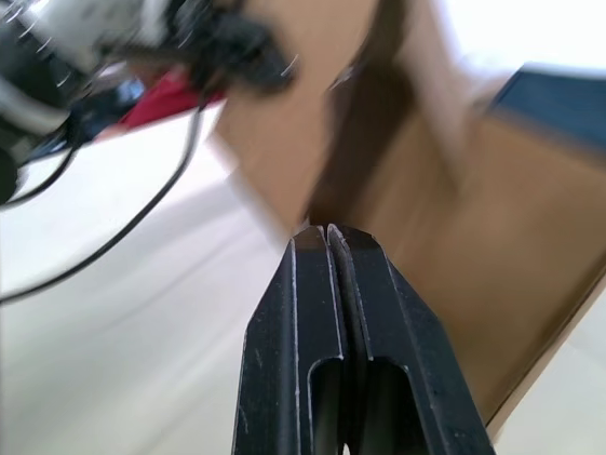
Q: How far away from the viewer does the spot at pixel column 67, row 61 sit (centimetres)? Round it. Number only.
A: 24
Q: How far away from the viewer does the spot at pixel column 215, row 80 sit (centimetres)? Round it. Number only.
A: 22
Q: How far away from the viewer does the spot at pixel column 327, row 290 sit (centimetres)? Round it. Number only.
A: 7
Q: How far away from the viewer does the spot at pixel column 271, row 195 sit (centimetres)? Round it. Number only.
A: 18
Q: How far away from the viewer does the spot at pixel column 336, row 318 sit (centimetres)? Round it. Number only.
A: 6
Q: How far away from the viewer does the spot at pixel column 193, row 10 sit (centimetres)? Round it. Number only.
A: 21
